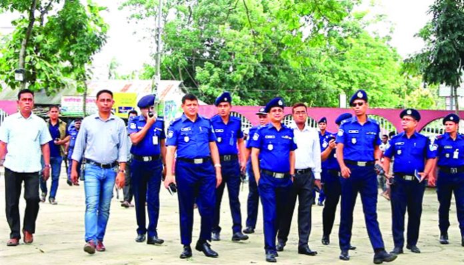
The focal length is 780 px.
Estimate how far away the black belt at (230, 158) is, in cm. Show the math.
Edge pixels: (220, 158), (238, 157)
Physical span ≈ 24.8 cm
Span in pixels = sqrt((238 - 220)^2 + (158 - 157)^2) = 18 px
Distance = focal length * physical span / span in pixels = 780 * 24.8 / 18 = 1074.7 cm
